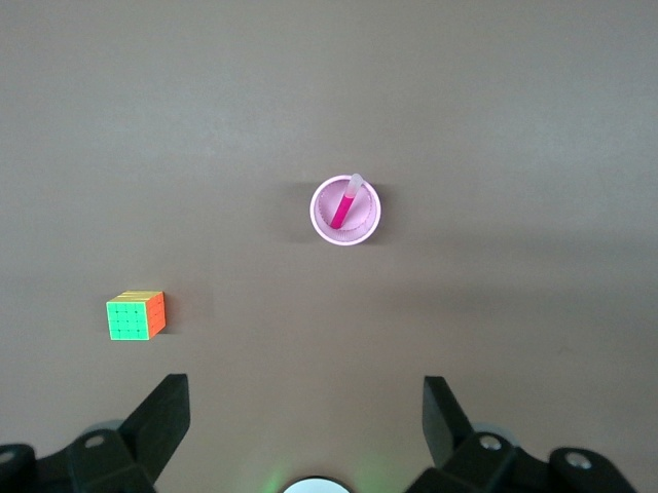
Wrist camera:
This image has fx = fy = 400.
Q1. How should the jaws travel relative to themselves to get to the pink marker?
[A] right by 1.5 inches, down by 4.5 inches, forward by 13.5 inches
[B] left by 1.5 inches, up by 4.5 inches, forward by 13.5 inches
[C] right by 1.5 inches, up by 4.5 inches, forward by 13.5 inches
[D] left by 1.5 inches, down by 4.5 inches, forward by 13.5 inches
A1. C

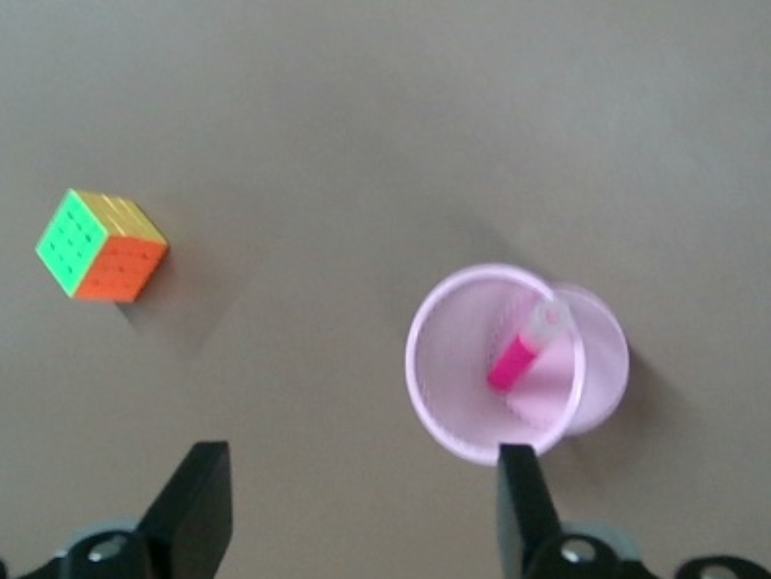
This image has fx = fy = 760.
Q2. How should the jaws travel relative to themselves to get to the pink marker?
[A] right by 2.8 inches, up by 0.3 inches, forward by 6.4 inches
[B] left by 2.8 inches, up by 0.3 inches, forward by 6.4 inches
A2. A

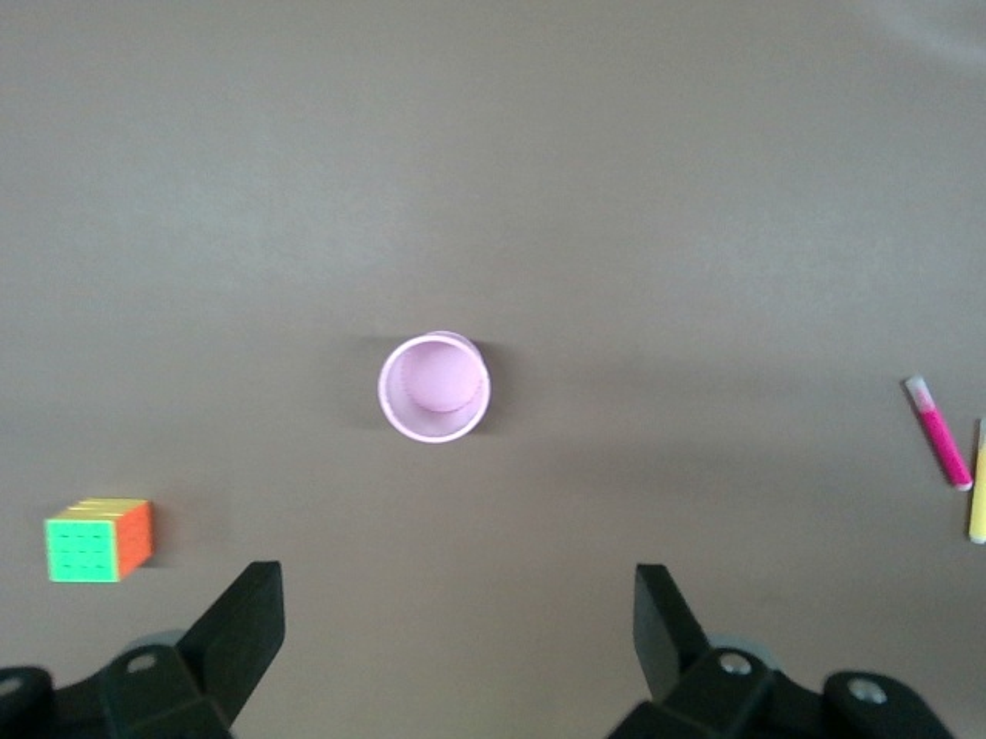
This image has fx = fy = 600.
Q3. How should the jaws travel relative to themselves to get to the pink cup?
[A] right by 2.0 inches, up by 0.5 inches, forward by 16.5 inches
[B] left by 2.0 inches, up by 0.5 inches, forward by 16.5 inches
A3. B

